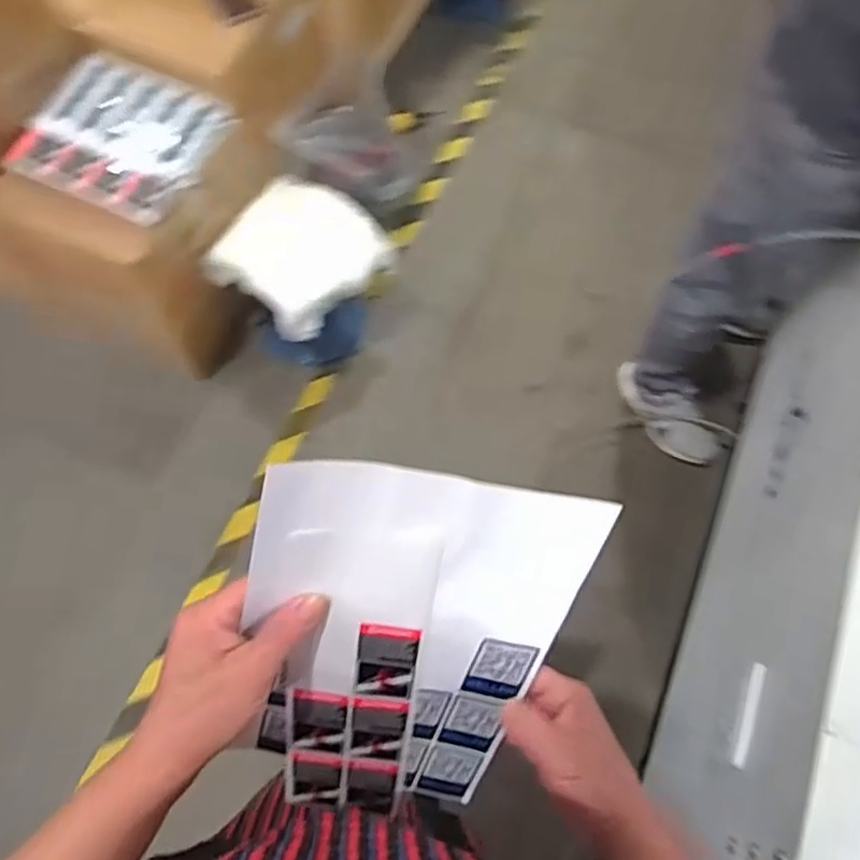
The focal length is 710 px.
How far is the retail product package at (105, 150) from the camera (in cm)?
125.8
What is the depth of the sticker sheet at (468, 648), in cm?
41.9
